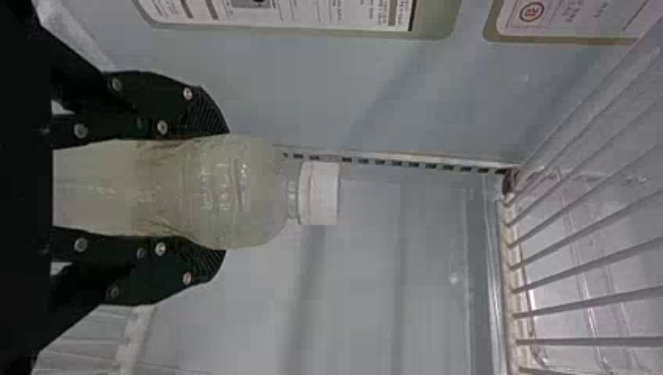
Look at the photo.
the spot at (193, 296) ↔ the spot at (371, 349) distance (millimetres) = 154
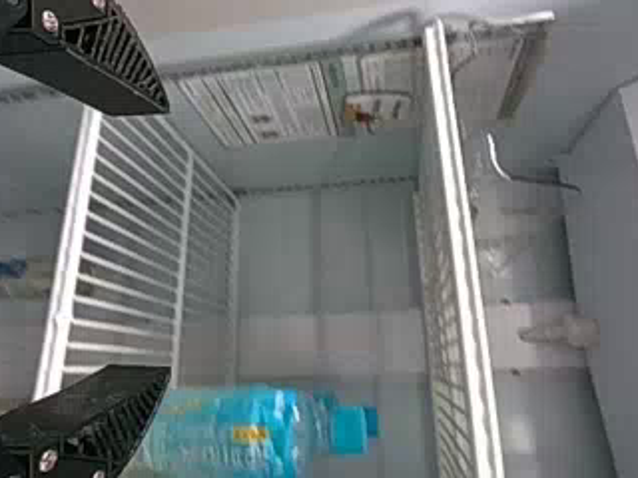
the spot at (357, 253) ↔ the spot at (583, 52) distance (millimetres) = 371
